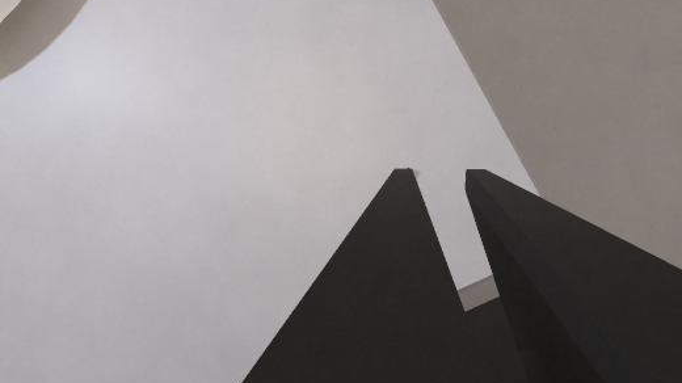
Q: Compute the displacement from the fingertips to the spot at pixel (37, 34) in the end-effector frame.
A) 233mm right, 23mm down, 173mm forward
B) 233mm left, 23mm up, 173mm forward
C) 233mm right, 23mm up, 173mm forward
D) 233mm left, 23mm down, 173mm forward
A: B
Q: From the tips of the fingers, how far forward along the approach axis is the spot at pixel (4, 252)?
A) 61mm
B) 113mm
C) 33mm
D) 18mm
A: B
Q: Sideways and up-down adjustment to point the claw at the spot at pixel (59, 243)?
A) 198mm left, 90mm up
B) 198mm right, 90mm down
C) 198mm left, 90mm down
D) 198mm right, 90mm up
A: C
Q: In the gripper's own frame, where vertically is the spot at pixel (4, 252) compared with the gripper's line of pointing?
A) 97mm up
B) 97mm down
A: B
